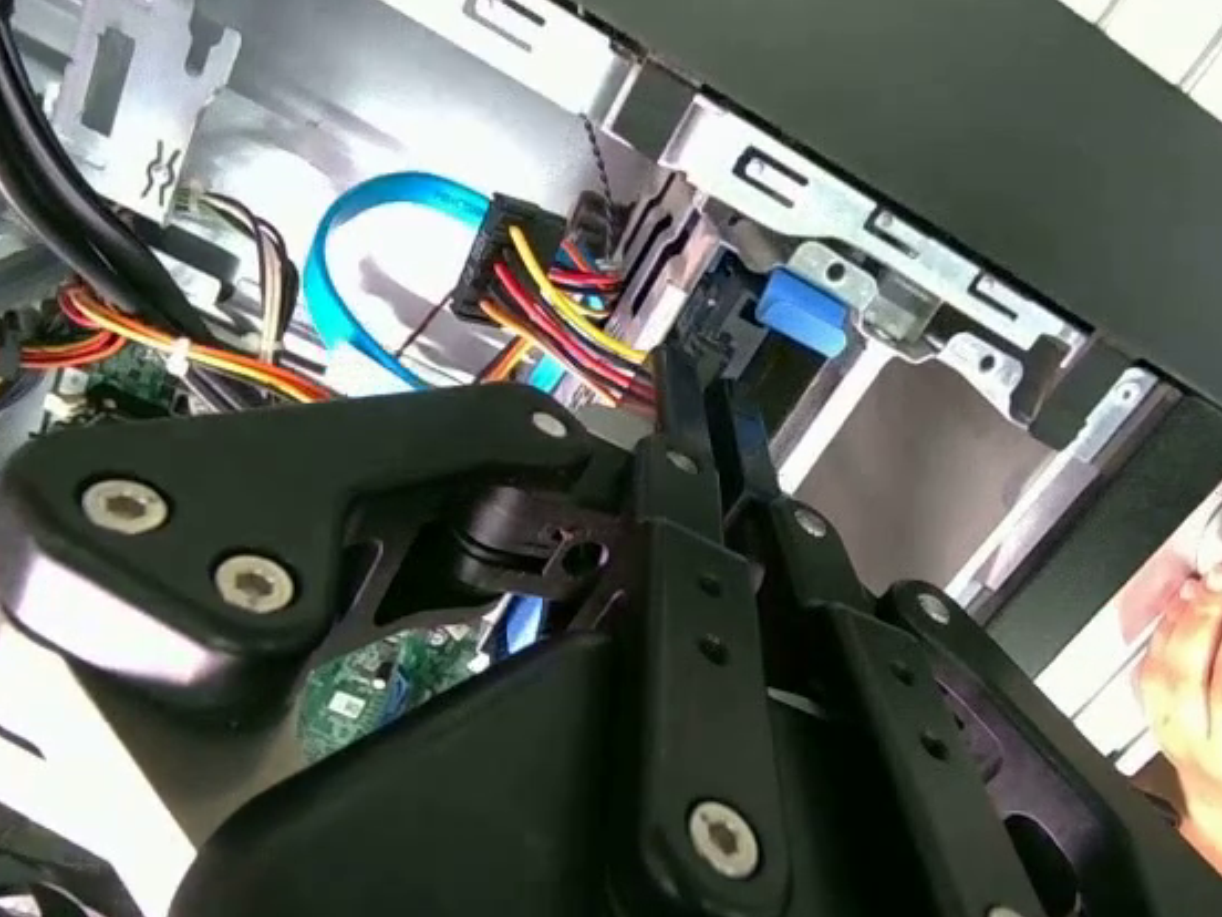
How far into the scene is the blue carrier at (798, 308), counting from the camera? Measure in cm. Approximately 15.5 centimeters
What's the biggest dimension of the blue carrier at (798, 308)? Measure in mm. Approximately 17 millimeters
